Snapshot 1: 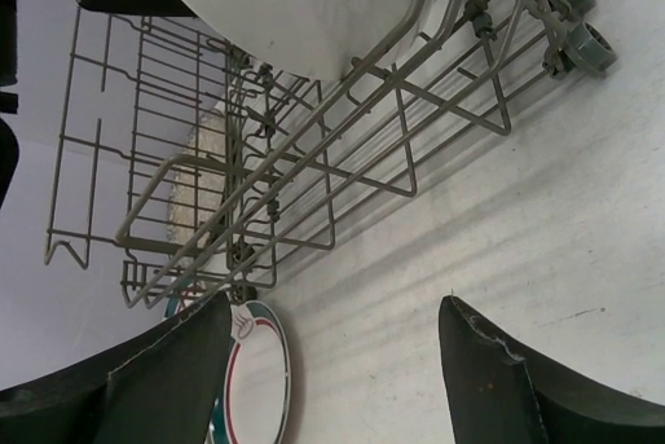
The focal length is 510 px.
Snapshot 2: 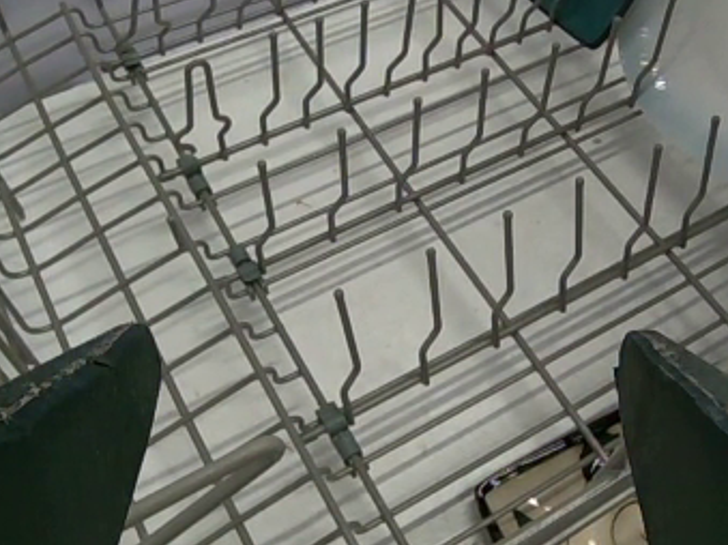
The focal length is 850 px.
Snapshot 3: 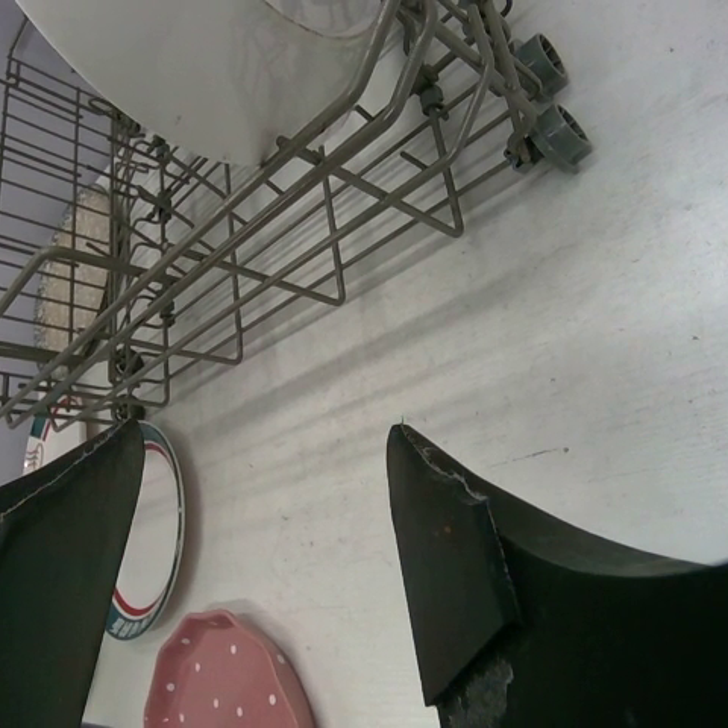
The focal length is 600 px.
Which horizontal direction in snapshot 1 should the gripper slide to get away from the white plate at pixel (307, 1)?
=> Right
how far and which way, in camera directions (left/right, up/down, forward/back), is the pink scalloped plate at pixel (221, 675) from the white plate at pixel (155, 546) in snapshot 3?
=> 7 centimetres right; 6 centimetres down; 11 centimetres back
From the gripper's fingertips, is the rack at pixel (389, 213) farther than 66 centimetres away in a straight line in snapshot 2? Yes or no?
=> No
